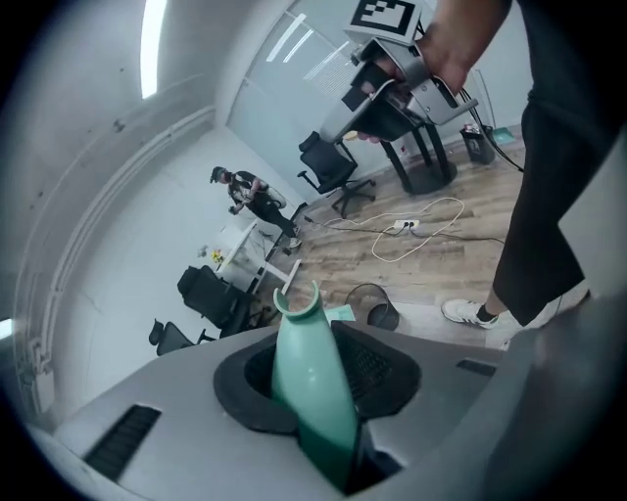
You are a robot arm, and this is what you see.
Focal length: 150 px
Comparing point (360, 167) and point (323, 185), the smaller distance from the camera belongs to point (323, 185).
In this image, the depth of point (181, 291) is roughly 125 centimetres.
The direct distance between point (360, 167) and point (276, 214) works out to 142 centimetres.
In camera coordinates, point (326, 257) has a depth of 153 centimetres.
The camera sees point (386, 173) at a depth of 169 centimetres.
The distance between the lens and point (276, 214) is 211 centimetres.
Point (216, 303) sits 133 centimetres from the camera.
